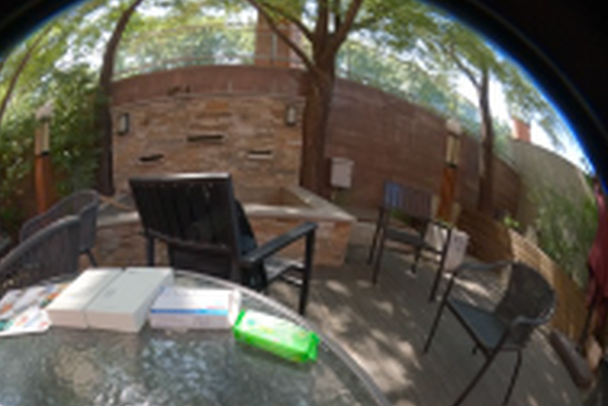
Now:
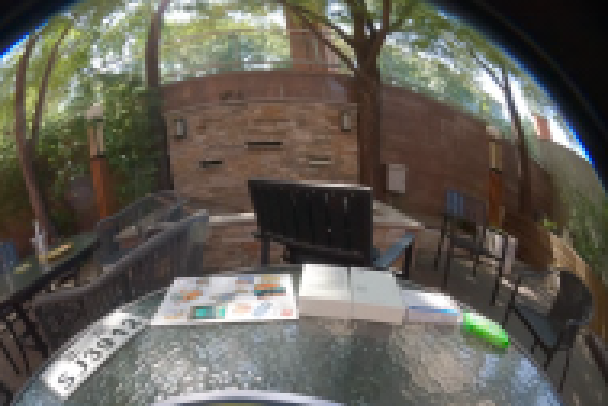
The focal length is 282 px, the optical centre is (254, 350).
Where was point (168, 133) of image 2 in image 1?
[112, 129]
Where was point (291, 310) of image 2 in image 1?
[46, 322]
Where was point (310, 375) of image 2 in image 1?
[16, 387]
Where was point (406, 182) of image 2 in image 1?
[352, 176]
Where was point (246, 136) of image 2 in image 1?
[187, 131]
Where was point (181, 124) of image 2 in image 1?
[125, 120]
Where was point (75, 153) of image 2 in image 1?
[26, 150]
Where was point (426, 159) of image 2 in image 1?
[376, 154]
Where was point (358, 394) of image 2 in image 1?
out of view
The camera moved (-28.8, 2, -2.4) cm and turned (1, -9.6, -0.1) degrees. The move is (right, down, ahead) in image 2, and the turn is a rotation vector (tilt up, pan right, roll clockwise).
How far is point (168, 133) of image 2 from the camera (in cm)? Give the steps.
In image 1: (112, 129)
Lens distortion: too large to triangulate
Depth by eye ≈ 283.9 cm
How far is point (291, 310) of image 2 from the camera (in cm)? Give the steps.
In image 1: (46, 322)
Lens distortion: too large to triangulate
Depth by eye ≈ 39.4 cm
